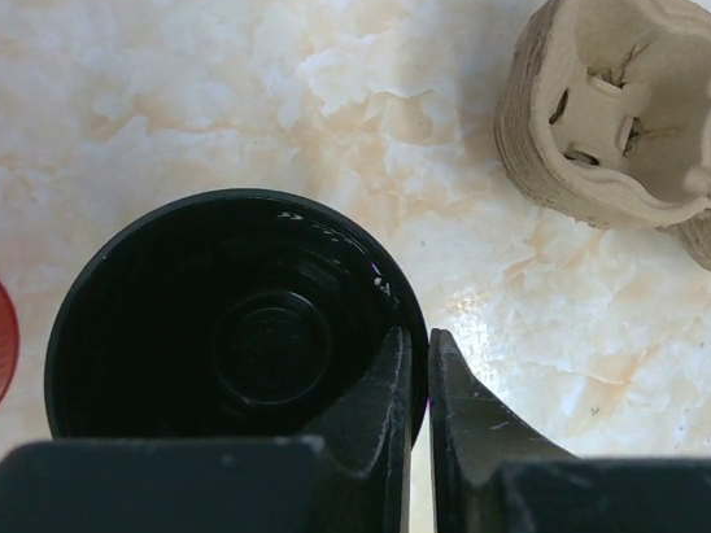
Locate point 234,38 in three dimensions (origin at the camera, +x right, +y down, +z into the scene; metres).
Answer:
(-0.058, -0.110, 0.280)

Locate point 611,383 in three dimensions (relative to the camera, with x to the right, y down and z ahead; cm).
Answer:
(15.4, 7.0, 32.1)

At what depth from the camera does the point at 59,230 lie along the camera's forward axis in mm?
266

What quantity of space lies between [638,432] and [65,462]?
1.178 ft

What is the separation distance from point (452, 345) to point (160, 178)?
192 millimetres

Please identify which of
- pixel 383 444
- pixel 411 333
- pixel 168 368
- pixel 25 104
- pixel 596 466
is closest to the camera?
pixel 596 466

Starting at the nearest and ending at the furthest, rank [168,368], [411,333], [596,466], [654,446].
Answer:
[596,466], [411,333], [168,368], [654,446]

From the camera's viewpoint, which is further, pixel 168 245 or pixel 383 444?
pixel 168 245

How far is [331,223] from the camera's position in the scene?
16.2 centimetres

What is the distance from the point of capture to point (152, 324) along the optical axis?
17.5 cm

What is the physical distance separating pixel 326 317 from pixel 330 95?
0.434 feet

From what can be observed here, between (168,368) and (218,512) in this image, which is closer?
(218,512)

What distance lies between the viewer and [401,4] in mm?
295

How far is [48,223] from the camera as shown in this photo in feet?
0.871

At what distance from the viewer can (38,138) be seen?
264 mm

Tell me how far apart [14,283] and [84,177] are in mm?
55

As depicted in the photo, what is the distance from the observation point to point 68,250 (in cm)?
26.7

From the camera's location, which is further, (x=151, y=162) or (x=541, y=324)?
(x=541, y=324)

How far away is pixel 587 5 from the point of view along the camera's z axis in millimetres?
239

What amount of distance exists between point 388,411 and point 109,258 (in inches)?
3.65

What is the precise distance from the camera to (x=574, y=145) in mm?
272

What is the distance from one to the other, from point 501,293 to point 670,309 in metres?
0.117

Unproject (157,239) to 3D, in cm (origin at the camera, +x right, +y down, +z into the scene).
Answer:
(-5.3, -0.7, 15.9)
